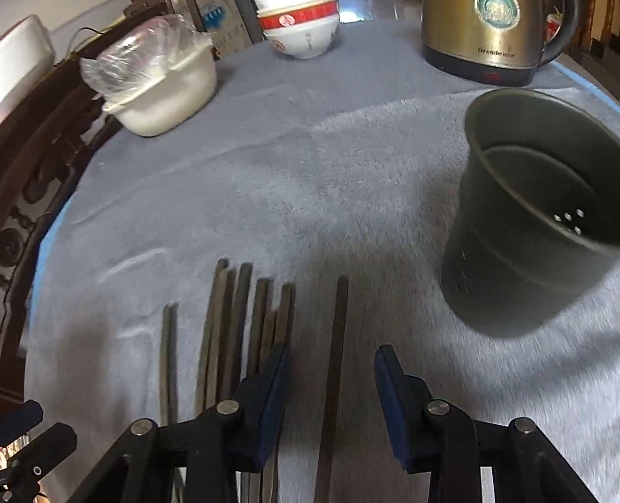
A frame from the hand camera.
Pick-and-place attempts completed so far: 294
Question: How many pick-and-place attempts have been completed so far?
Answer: So far, 294 attempts have been completed.

Question: Report the depth value at the holder cup located at [546, 219]. Roughly is fine. Spell it out.
Answer: Fifty-six millimetres.

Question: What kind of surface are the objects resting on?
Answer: They are on a table covered with a grey cloth.

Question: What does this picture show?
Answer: Several thin dark sticks lie on a cloth-covered table near a dark cup with holes in its base, with bowls and a kettle behind them and black gripper fingers in the foreground.

Question: how far away is point [225, 149] from the camera in this shot
Roughly is fine. Spell it out.
Answer: Two hundred eighty-one millimetres.

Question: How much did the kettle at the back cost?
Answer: The photo can't tell us that.

